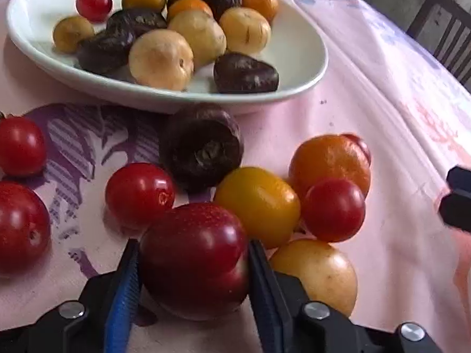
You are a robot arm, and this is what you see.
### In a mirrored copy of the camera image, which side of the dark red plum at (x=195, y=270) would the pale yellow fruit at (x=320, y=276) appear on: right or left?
Left.

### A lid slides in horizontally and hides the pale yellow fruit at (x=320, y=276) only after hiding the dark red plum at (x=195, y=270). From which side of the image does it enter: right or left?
Left.

